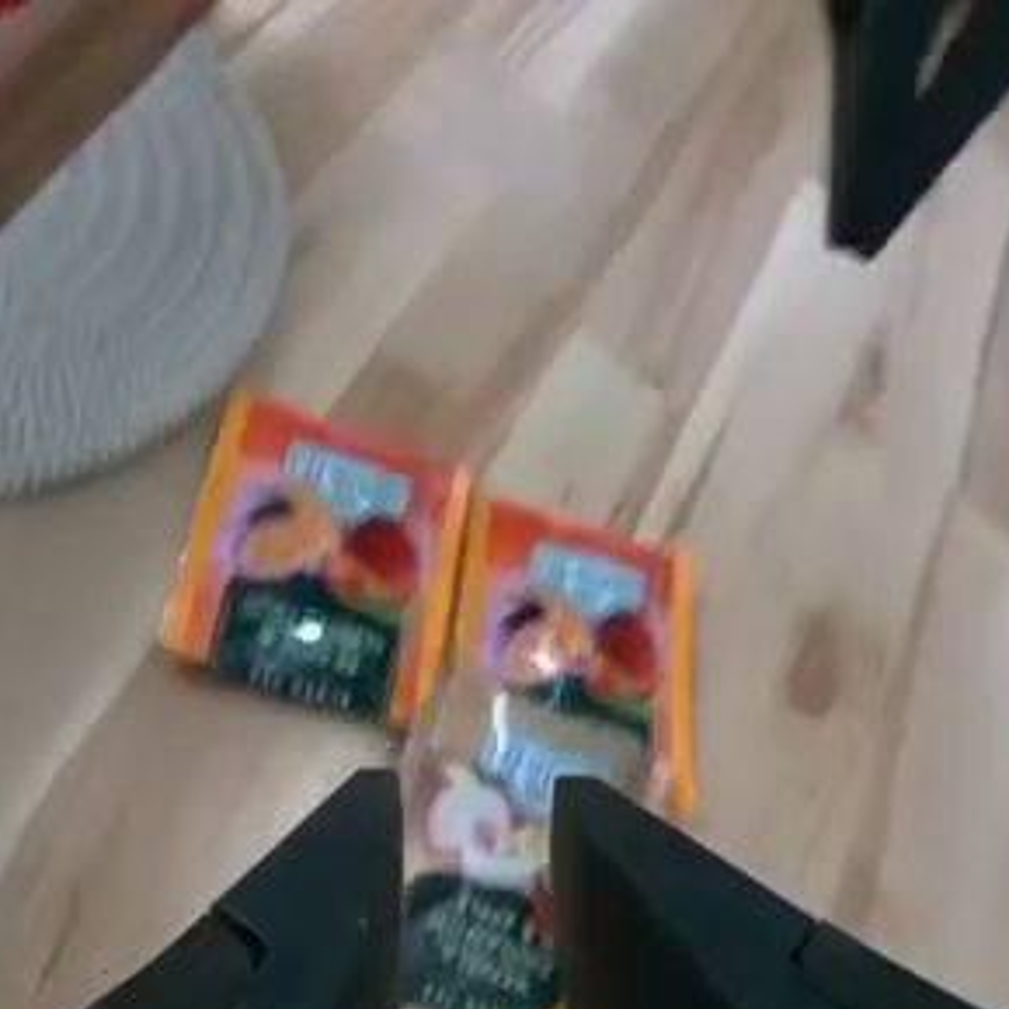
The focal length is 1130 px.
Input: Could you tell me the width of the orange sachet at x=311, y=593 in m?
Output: approximately 0.064 metres
